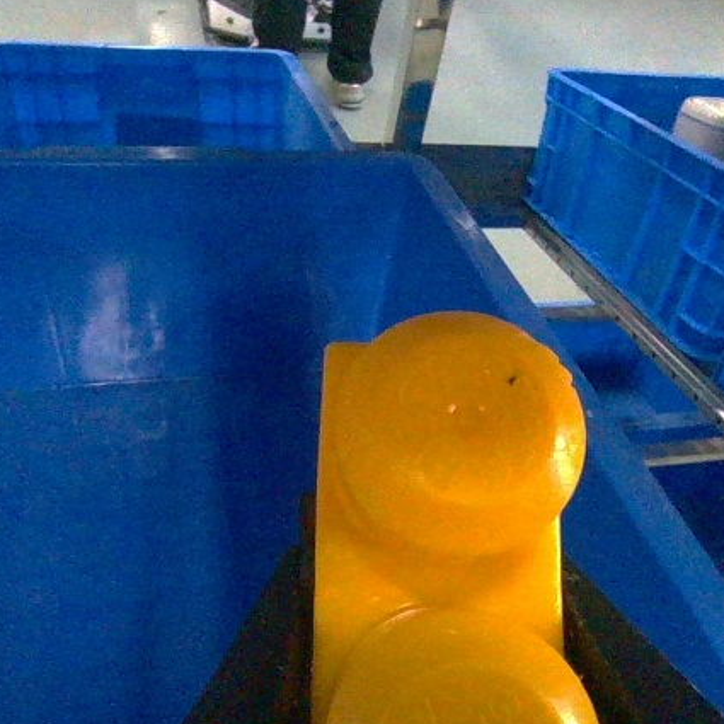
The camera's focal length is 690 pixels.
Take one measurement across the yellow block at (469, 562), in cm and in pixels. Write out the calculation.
True size ~ 2.8 cm
Opposite edges: (316, 562), (559, 562)
Size in pixels = 559 - 316 = 243 px
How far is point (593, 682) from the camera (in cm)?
7.4
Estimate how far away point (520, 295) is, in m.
0.343
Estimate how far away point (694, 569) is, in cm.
22.3
